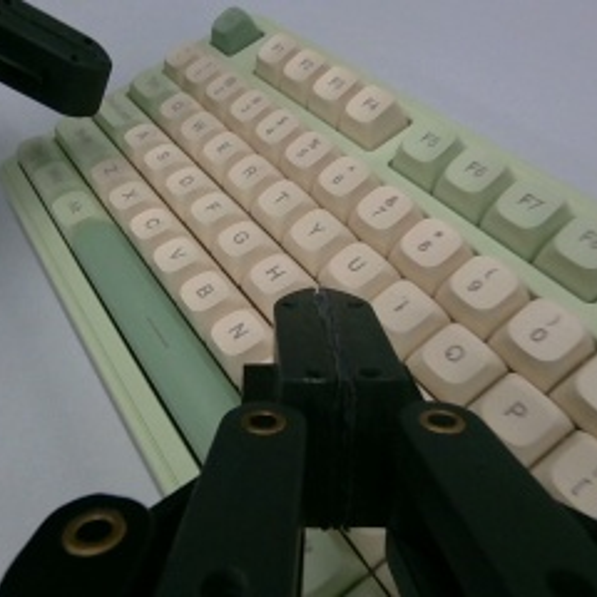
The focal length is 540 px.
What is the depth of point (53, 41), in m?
0.176
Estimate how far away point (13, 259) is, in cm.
22.8
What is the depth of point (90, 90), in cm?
18.2
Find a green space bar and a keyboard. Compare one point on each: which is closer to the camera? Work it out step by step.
Green space bar: at (192, 386), depth ≈ 14.3 cm
Keyboard: at (257, 180), depth ≈ 18.2 cm
Compare the depths: 14.3 < 18.2
Closer to the camera: green space bar
